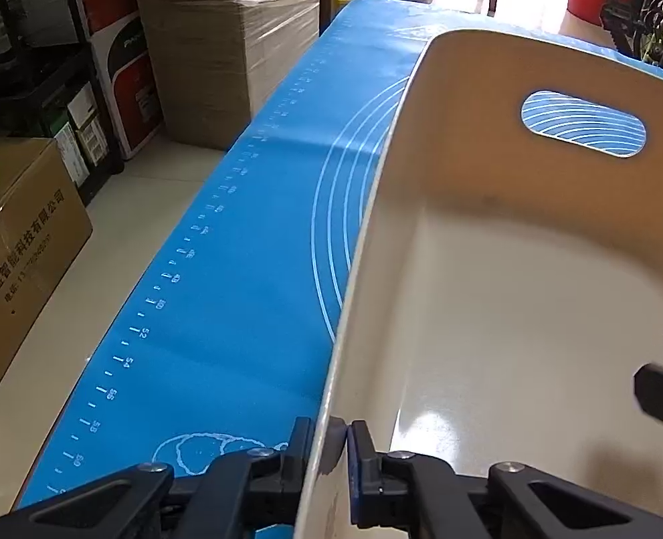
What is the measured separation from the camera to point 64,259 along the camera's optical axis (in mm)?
849

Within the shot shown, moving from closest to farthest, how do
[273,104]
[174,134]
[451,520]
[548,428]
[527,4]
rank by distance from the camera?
[451,520] < [548,428] < [273,104] < [174,134] < [527,4]

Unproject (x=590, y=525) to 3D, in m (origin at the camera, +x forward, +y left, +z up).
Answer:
(0.067, -0.043, -0.042)

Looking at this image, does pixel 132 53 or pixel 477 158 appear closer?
pixel 477 158

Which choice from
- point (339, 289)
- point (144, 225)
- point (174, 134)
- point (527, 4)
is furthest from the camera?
point (527, 4)

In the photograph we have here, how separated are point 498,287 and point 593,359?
0.07 metres

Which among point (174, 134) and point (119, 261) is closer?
point (119, 261)

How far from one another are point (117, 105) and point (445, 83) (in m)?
0.92

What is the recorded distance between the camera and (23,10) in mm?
779

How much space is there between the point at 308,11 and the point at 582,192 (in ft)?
3.13

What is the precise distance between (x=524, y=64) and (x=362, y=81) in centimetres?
19.8

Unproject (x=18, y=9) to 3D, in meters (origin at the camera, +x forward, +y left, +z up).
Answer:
(0.779, 0.638, 0.551)

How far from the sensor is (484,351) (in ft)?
0.80

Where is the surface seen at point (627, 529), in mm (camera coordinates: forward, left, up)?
(59, -45, -39)

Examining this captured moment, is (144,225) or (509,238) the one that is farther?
(144,225)

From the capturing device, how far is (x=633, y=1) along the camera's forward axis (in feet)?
4.11

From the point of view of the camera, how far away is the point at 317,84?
0.41 metres

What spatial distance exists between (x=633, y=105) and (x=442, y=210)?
0.14 m

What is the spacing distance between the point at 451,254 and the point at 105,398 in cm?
20.4

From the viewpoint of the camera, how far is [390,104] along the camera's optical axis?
0.39 meters

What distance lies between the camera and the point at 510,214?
30.1 centimetres

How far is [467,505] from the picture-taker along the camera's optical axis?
0.07 m

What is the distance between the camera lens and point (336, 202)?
315 millimetres
